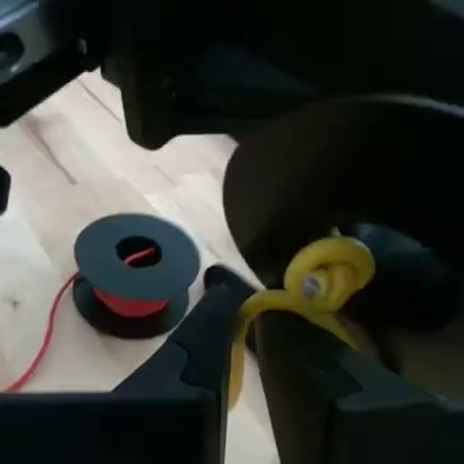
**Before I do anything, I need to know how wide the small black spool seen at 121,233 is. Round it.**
I'd put it at 2 in.

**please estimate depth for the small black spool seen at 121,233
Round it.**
That's 9 in.

